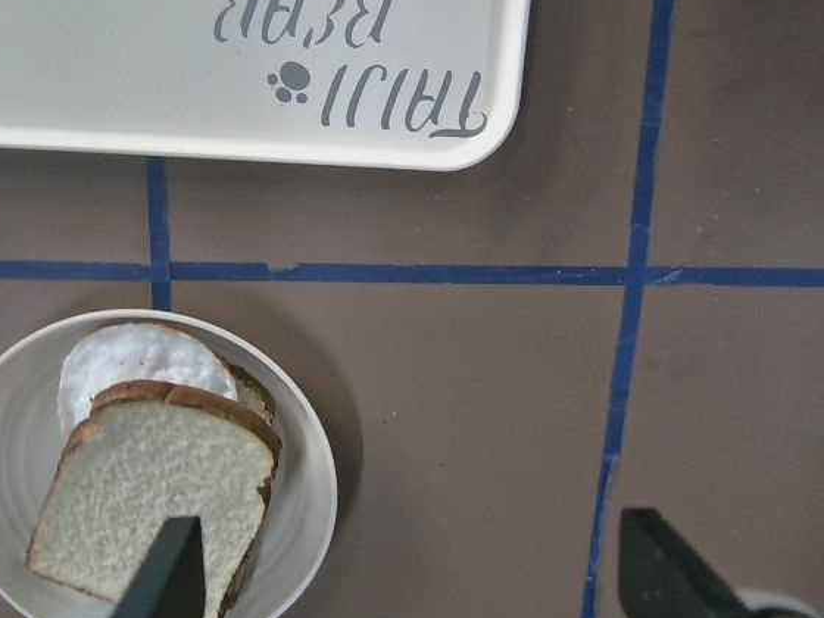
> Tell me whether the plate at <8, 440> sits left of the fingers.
yes
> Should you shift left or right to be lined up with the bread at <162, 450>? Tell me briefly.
Left, I think.
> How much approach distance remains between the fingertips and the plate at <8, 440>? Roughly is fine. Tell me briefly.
0.20m forward.
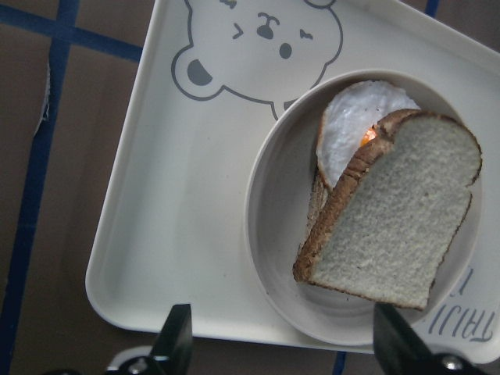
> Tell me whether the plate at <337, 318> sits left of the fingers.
no
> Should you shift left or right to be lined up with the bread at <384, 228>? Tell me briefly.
Right, I think.
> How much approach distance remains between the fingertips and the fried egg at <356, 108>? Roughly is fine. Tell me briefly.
0.10m forward.
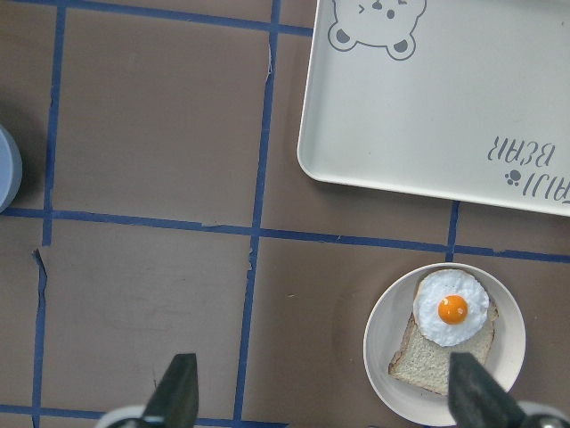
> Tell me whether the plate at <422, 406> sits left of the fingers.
no
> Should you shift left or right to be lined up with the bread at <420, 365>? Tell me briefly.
Right, I think.
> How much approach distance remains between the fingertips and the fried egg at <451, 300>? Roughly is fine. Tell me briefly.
0.31m forward.
